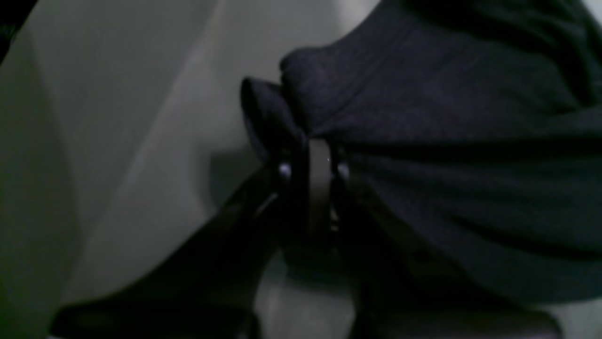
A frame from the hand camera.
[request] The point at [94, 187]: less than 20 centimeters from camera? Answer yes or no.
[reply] Yes
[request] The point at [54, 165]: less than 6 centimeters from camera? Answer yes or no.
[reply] No
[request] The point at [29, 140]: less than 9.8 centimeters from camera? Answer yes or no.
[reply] No
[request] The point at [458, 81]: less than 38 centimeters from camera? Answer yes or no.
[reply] Yes
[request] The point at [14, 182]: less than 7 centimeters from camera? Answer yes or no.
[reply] No
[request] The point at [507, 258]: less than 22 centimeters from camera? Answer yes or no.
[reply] Yes
